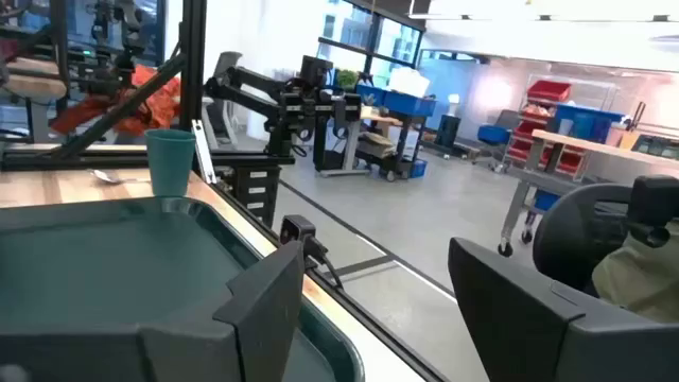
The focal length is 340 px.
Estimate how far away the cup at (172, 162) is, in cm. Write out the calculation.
True size ≈ 7.0 cm
Opposite edges: (149, 162), (191, 162)
Apparent size = 191 - 149 = 42 px
Depth = focal length * true size / apparent size = 340 * 7.0 / 42 = 56.7 cm
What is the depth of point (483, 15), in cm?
451.0
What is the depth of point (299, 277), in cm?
10.1
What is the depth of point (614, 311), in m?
0.061
